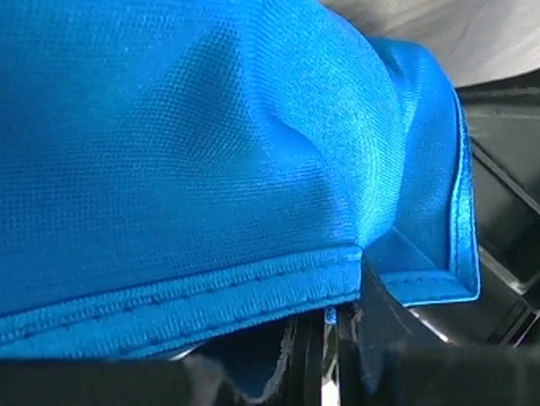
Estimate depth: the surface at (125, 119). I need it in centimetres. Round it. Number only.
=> 10
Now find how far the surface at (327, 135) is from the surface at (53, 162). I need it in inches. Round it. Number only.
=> 2
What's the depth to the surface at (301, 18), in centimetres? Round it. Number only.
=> 11
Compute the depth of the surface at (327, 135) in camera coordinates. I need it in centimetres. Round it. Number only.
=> 12
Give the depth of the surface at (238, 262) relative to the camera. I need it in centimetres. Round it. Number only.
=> 10
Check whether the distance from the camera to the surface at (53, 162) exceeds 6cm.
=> Yes
